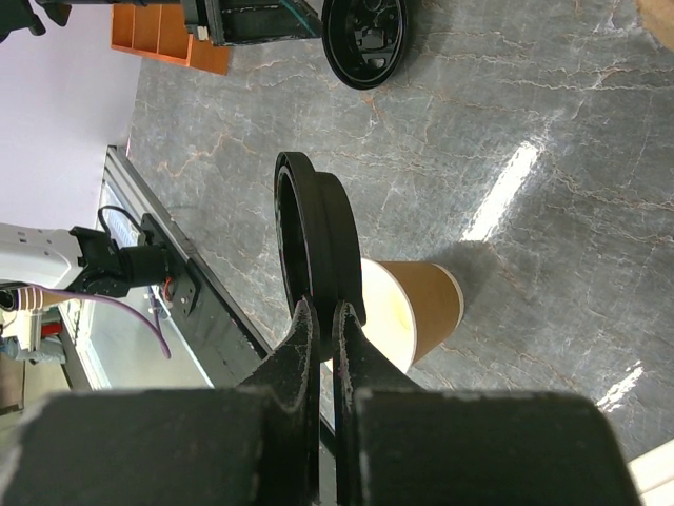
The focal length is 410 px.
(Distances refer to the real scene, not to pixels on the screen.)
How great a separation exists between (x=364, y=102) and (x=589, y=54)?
17.3 centimetres

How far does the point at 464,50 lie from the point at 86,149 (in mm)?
745

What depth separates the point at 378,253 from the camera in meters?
0.367

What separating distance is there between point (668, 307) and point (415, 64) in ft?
0.784

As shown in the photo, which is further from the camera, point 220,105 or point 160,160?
point 160,160

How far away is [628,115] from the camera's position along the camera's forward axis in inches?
9.24

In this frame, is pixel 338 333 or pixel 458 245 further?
pixel 458 245

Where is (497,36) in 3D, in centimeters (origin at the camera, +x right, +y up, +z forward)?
(11.1, 14.9, 28.0)

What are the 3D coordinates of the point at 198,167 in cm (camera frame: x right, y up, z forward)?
(-18.9, 12.0, 56.9)

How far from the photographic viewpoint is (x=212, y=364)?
1.907ft

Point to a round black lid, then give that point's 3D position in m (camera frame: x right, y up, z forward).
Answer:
[314, 237], at (-0.007, 0.005, 0.138)

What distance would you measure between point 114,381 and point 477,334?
2.816 ft

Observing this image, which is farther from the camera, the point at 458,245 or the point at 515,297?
the point at 458,245

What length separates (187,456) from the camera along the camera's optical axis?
31 millimetres

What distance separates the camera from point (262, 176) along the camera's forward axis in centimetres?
47.1

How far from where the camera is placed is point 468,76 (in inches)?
11.70

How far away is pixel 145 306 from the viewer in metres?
0.728

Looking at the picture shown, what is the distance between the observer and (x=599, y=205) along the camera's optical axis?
248 mm
